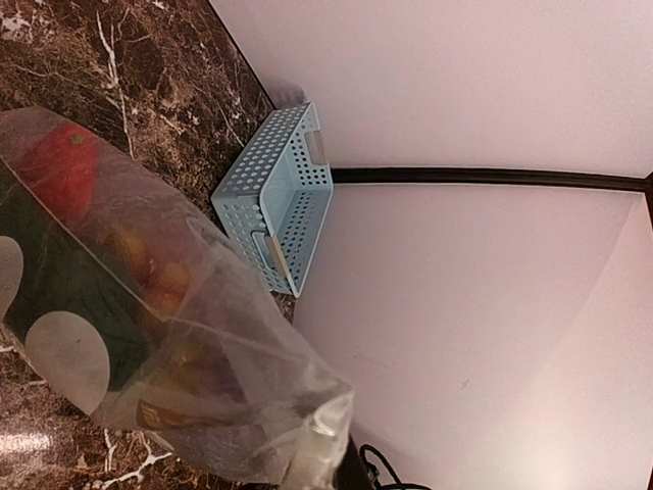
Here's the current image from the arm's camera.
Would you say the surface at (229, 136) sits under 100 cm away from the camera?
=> yes
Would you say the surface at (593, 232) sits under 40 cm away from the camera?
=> no
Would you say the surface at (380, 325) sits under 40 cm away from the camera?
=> no
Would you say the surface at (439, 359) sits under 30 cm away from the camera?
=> no
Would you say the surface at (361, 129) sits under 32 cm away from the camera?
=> no
